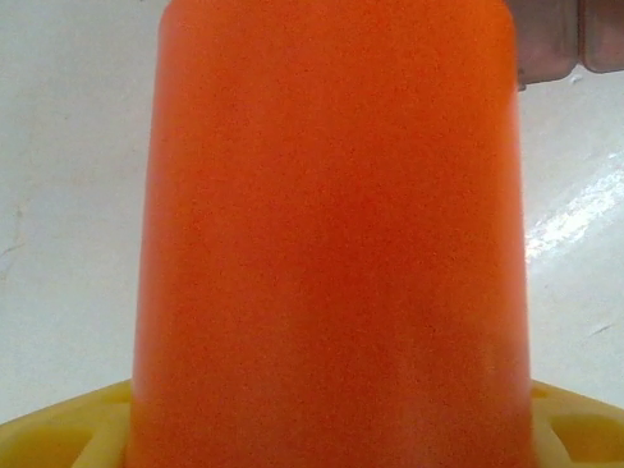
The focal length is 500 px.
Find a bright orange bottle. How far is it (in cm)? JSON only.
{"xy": [333, 336], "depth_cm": 5.9}
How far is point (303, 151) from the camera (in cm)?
6.2
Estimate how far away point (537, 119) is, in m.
0.12
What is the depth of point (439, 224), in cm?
6.2
